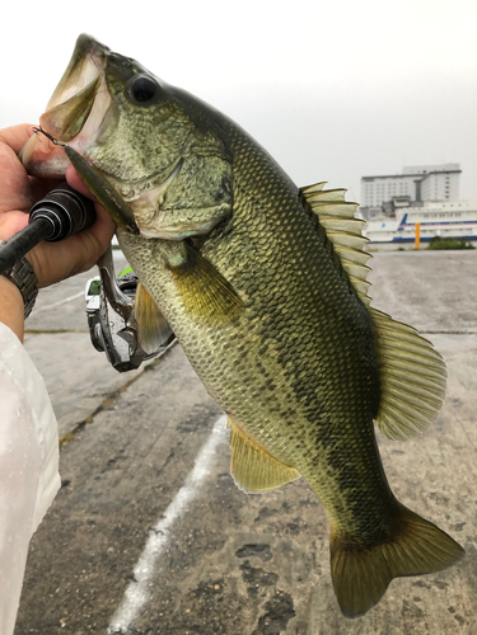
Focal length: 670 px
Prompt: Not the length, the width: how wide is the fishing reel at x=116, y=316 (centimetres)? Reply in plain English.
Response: In reality, the fishing reel at x=116, y=316 is 6 cm wide.

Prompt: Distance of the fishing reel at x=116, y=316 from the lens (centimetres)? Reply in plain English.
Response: The depth of the fishing reel at x=116, y=316 is 46 cm.

